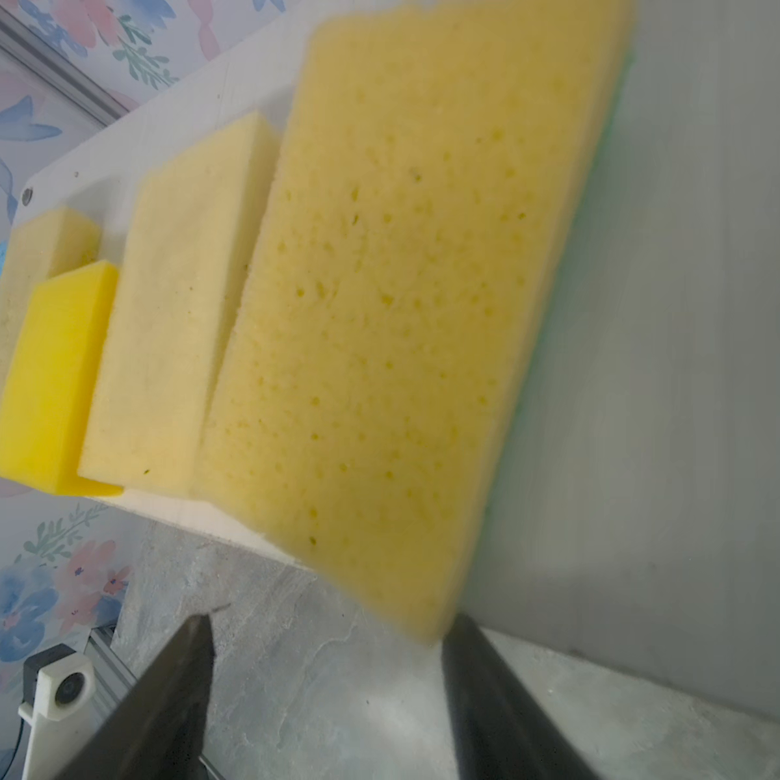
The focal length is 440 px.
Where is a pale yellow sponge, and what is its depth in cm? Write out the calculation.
Position in the image: (201, 199)
Edges: (125, 485), (220, 129)
Size in pixels = sqrt((220 - 125)^2 + (485 - 129)^2) = 368 px
Actual size ≈ 11.9 cm
Depth = focal length * actual size / size in pixels = 440 * 11.9 / 368 = 14.2 cm
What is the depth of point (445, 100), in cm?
9.1
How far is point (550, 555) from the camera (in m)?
0.086
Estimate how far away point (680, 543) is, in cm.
7.5
